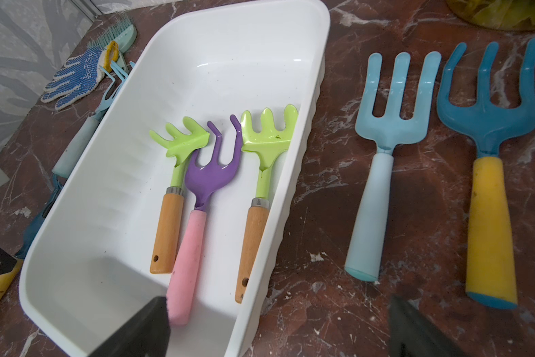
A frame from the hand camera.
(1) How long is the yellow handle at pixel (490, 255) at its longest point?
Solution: 103 mm
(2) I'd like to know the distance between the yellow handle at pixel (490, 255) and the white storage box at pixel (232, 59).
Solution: 350 mm
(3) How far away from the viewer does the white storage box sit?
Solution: 339 mm
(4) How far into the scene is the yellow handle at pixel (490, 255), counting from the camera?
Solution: 157 mm
